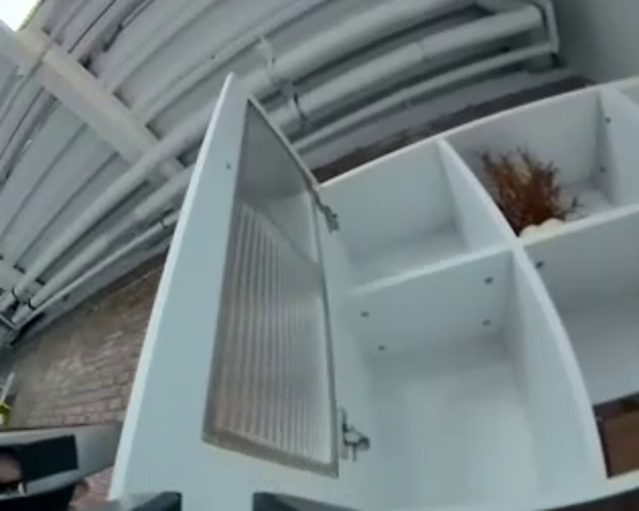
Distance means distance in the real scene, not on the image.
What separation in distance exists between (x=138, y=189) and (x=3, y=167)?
1.07 metres

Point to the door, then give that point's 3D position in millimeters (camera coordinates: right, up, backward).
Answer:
(264, 323), at (-47, -59, -265)

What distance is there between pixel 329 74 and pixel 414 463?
4.102 feet

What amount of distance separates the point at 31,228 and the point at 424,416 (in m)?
2.66

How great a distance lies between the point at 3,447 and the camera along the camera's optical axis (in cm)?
6.7

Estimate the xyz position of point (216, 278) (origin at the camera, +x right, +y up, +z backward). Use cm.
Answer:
(-7.7, -1.6, -22.6)

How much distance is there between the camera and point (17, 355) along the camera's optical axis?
195.6 cm

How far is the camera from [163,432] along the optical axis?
123mm

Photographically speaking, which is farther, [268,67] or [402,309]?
[268,67]

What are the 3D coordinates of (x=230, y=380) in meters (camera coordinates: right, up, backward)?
(-0.058, -0.084, -0.189)

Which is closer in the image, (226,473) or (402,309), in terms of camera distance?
(226,473)

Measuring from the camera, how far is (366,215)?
77.1 cm

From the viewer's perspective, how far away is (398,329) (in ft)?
1.85

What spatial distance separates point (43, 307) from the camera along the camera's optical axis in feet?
5.71

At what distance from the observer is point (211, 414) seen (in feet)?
0.52

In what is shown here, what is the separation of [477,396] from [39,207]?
2.54 metres

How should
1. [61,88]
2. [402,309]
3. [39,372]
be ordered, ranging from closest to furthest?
[402,309] < [61,88] < [39,372]

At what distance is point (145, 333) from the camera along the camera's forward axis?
1174 millimetres
